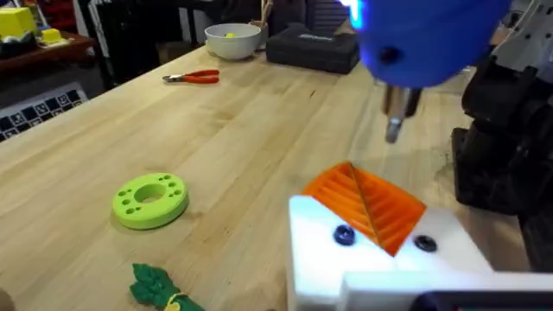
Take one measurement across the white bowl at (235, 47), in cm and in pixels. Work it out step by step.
Real size ≈ 13.8 cm
Edges: (206, 41), (258, 41)
Apparent size = 258 - 206 = 52 px
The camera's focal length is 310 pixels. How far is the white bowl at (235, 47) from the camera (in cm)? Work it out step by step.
Depth = focal length · real size / apparent size = 310 · 13.8 / 52 = 82.3 cm
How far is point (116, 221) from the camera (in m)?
0.38
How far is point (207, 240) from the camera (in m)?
0.36
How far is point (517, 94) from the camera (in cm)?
35.1
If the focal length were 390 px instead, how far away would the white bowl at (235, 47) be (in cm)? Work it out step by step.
Depth = focal length · real size / apparent size = 390 · 13.8 / 52 = 103.5 cm
